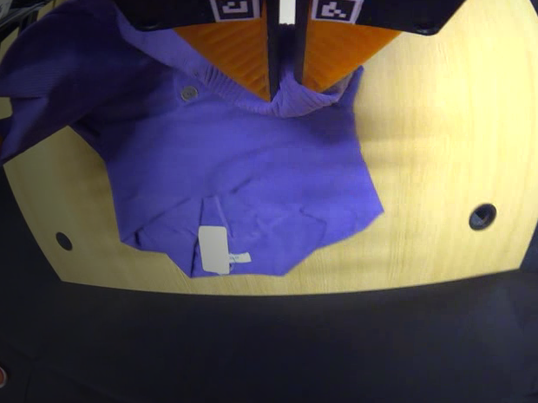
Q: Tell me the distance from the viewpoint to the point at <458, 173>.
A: 0.340m.
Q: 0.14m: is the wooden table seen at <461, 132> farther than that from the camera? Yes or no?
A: Yes.
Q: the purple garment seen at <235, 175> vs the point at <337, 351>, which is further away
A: The purple garment seen at <235, 175>.
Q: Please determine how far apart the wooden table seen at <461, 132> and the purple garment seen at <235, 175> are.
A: 0.332m.
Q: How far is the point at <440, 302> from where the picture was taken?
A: 0.330m.
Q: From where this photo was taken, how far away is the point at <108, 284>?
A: 0.561m.
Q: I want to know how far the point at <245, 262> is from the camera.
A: 0.444m.
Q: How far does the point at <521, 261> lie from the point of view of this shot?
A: 0.374m.
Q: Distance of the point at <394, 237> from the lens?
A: 0.401m.
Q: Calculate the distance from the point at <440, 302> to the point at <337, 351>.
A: 0.181m.
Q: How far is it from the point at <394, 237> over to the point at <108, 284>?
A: 0.627m.
